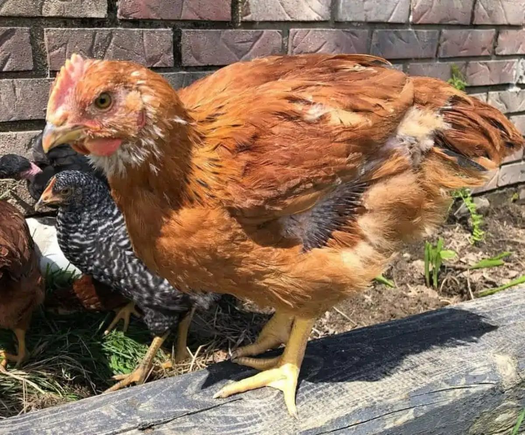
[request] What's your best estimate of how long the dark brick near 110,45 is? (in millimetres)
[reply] 190
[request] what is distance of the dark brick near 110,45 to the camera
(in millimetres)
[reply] 1121
